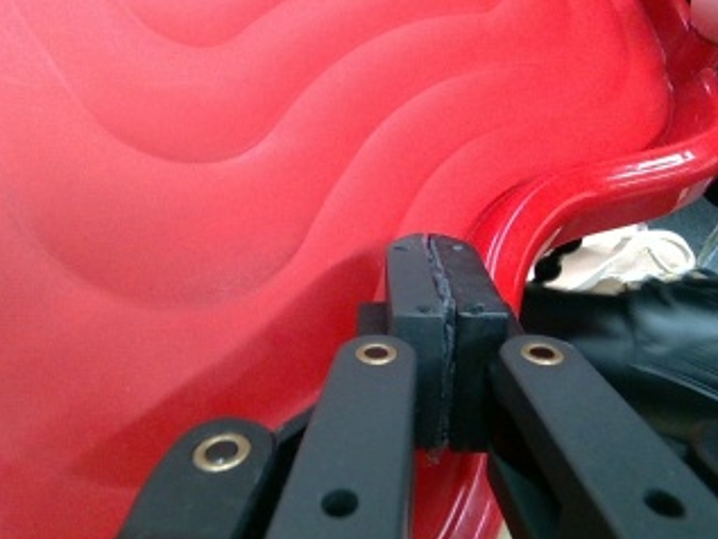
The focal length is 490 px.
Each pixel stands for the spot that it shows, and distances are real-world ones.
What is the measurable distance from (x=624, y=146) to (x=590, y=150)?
1.8 cm

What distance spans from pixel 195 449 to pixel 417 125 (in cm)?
10.2

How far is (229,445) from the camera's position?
0.059 meters

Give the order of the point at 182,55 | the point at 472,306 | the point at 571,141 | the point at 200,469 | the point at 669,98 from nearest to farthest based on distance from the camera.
1. the point at 200,469
2. the point at 472,306
3. the point at 182,55
4. the point at 571,141
5. the point at 669,98

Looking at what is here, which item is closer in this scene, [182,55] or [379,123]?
[182,55]

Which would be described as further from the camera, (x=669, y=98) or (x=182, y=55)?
(x=669, y=98)

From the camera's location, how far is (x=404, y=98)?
0.133 meters

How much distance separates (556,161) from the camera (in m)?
0.148

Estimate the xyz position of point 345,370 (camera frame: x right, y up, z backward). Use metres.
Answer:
(-0.002, -0.014, -0.068)

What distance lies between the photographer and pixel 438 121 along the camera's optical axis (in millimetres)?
135

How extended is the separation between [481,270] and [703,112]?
139mm

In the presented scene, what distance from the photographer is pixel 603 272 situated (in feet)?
1.507

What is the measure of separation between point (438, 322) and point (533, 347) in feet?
0.048

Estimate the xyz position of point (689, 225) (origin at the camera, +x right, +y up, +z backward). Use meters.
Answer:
(1.006, 0.134, -1.445)

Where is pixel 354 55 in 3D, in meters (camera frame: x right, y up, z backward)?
(-0.001, 0.056, -0.128)

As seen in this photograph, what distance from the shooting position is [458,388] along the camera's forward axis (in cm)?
8.0

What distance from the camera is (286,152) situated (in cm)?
11.6

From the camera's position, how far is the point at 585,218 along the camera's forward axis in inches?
5.36

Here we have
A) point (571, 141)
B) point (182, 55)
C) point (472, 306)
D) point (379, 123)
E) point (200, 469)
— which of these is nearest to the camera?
point (200, 469)

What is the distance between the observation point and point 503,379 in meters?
0.070

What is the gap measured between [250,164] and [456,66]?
0.071 meters

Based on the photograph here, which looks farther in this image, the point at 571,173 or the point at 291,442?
the point at 571,173

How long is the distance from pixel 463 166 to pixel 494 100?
29 mm
